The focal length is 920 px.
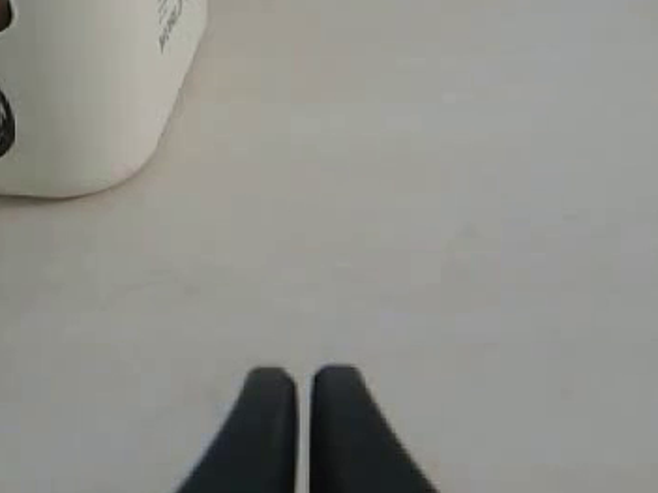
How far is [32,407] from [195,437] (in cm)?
6.3

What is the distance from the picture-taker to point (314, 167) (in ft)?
1.563

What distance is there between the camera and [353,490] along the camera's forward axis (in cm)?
8.7

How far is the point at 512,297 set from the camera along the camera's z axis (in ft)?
1.317

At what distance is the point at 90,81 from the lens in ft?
1.334

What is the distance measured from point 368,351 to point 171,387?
0.079 metres

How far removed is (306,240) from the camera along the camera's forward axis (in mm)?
429

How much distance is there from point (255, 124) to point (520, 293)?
186 mm

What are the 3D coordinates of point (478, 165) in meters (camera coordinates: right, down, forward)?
(0.078, -0.042, 0.481)

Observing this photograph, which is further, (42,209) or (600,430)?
(42,209)

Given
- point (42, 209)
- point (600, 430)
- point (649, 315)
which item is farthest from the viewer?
point (42, 209)

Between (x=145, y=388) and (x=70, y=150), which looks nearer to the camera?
(x=145, y=388)

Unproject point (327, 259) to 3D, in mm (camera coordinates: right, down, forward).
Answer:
(-1, 6, 418)

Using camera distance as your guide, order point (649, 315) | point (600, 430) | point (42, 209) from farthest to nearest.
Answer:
point (42, 209) > point (649, 315) > point (600, 430)

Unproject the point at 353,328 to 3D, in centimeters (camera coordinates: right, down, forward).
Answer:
(1.0, 3.4, 38.3)

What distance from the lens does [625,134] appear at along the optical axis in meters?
0.509

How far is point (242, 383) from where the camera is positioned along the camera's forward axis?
1.175ft

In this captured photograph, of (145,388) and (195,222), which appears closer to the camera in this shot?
(145,388)

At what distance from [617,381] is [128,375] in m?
0.189

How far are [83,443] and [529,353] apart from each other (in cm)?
17.4

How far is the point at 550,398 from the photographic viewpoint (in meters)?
0.356

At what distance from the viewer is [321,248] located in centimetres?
42.4
